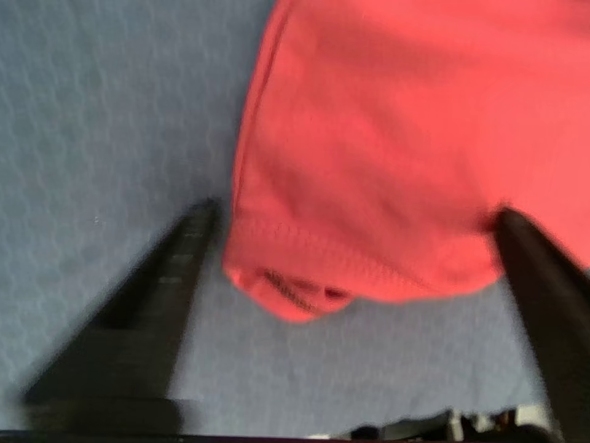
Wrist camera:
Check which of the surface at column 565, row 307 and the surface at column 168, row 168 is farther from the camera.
the surface at column 168, row 168

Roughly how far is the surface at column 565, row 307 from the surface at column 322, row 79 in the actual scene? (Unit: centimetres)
9.1 centimeters

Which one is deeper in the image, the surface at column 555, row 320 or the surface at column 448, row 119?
the surface at column 448, row 119

